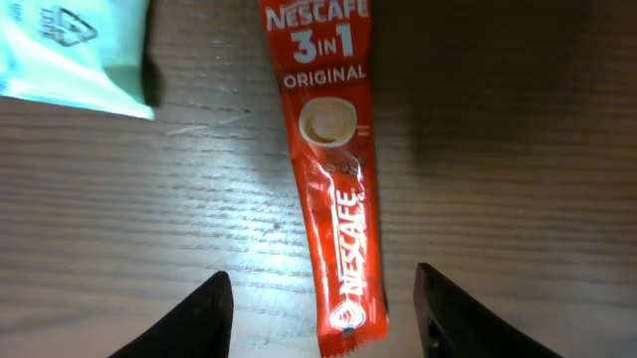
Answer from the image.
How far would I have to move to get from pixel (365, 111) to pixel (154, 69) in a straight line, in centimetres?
7.1cm
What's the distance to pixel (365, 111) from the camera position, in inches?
4.2in
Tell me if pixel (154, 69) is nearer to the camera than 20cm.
Yep
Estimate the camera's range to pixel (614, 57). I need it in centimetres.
10.8cm
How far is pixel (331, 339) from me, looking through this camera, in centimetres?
14.0cm
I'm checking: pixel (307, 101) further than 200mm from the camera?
Nope
